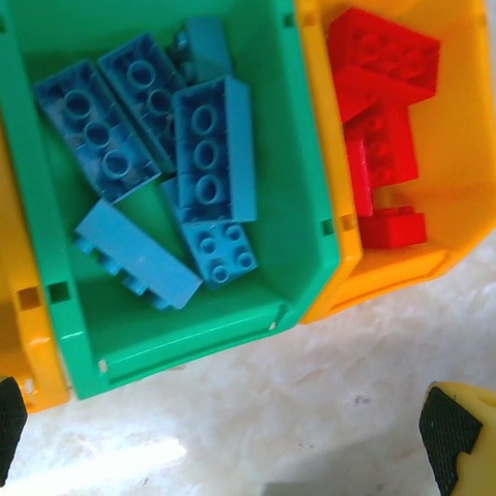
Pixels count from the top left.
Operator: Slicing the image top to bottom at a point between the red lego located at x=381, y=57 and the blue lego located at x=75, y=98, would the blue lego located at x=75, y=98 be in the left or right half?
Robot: Left.
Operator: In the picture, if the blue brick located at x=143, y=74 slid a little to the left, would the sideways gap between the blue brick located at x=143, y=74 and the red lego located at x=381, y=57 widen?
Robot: Yes.
